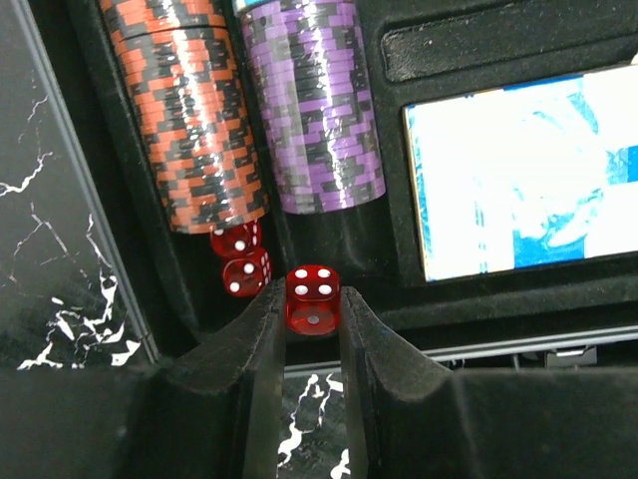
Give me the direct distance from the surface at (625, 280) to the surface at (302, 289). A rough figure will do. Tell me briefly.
The surface at (625, 280) and the surface at (302, 289) are 5in apart.

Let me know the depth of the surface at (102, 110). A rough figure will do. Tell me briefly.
The surface at (102, 110) appears at a camera distance of 6in.

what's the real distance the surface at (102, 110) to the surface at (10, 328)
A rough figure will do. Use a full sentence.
A straight line from the surface at (102, 110) to the surface at (10, 328) would be 6in long.

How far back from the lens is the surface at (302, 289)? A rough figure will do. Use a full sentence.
The estimated depth of the surface at (302, 289) from the camera is 6in.

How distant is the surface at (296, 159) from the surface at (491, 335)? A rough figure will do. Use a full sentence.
As the crow flies, the surface at (491, 335) to the surface at (296, 159) is 4in.

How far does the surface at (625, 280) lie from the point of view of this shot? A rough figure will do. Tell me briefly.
The scene depth at the surface at (625, 280) is 6in.

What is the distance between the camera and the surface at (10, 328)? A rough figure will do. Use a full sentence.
Judging by eye, the surface at (10, 328) is 9in from the camera.

